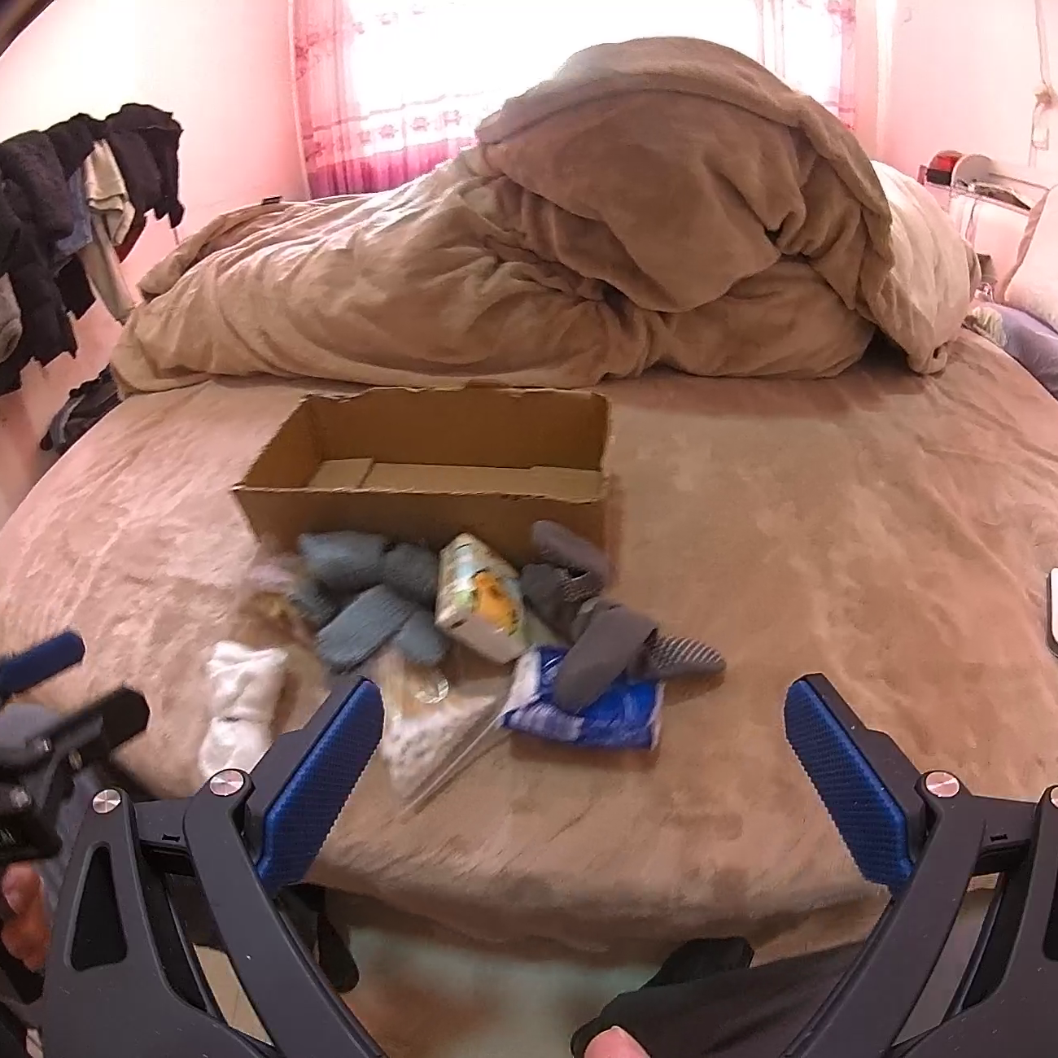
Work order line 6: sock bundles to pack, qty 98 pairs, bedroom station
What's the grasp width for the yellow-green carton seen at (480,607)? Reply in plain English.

The span of the yellow-green carton seen at (480,607) from edge to edge is 6.6 centimeters.

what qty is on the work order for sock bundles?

The work order says 98 pairs.

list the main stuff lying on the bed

There's an open cardboard box, a big bunched-up duvet, grey and blue-grey fabric bundles, a white bundle, a blue and white packet, a clear bag of small white items, and a pack with a yellow-orange print.

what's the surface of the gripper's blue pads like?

They're textured with fine ridges or bumps.

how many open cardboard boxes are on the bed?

just one

